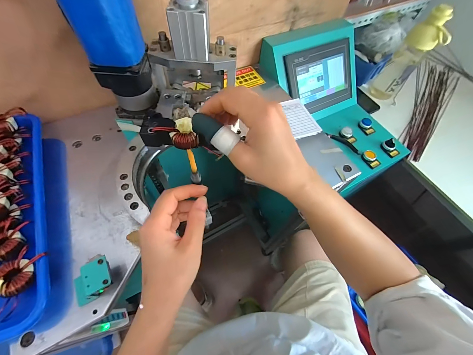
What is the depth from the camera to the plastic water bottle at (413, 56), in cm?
57.2
